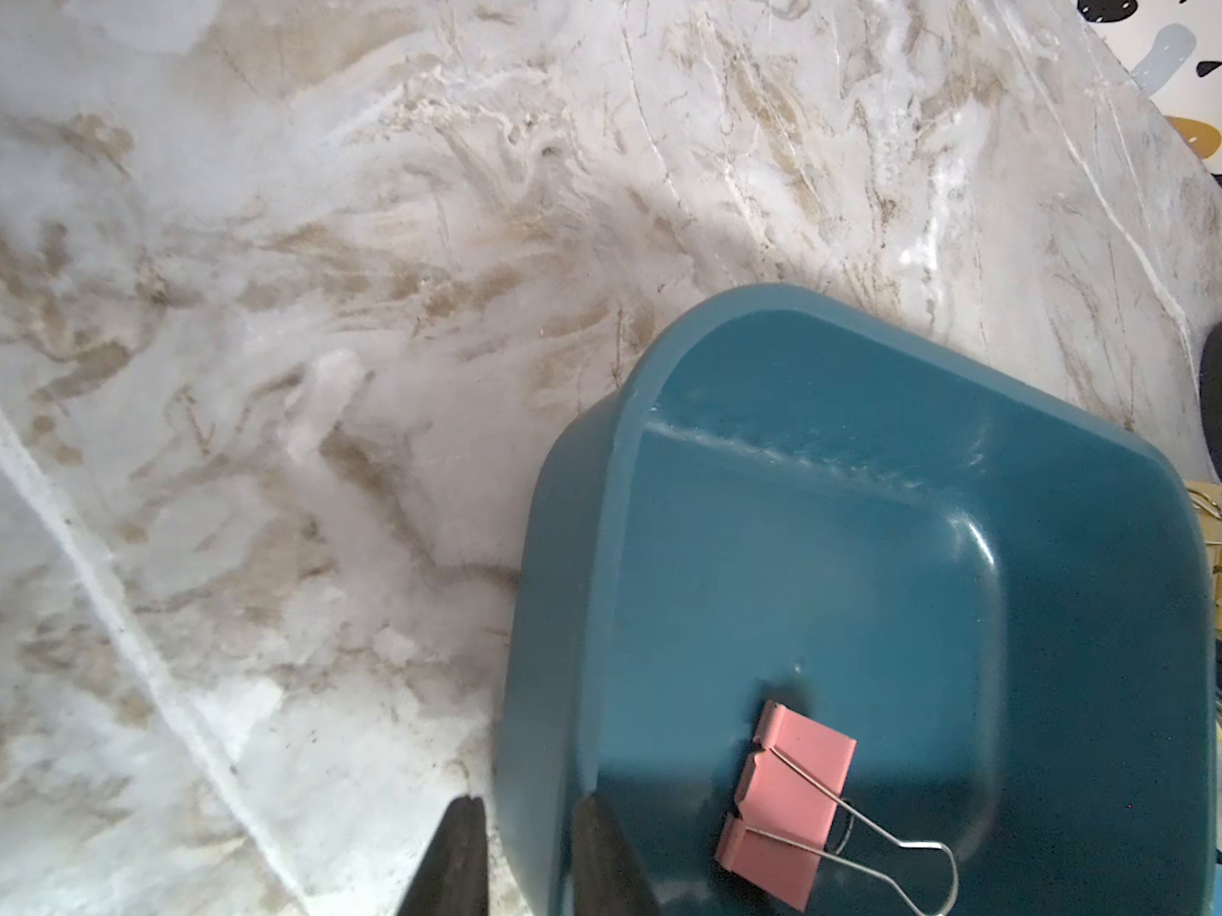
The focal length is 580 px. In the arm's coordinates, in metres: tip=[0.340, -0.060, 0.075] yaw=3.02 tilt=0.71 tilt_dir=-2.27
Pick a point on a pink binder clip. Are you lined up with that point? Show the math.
Pink binder clip: at (773, 838)
Going straight down, the gripper lands at: (431, 719)
Gap right in the picture ~ 0.102 m
Gap up in the picture ~ -0.040 m
Picture right, in the arm's axes = (cos(yaw), sin(yaw)) = (cos(3.02), sin(3.02)) = (-0.993, 0.121)
Picture up, in the arm's axes = (-sin(yaw), cos(yaw)) = (-0.121, -0.993)
Move = gap right * picture right + gap up * picture up = 0.102 * (-0.993, 0.121) + (-0.040) * (-0.121, -0.993) = (-0.096, 0.052) m
Goal = tip + move = (0.340, -0.060) + (-0.096, 0.052) = (0.244, -0.008) m
Length of the move = sqrt((-0.096)**2 + 0.052**2) = 0.109 m
Lined up (within 0.02 m)? 0.109 >= 0.02, so no
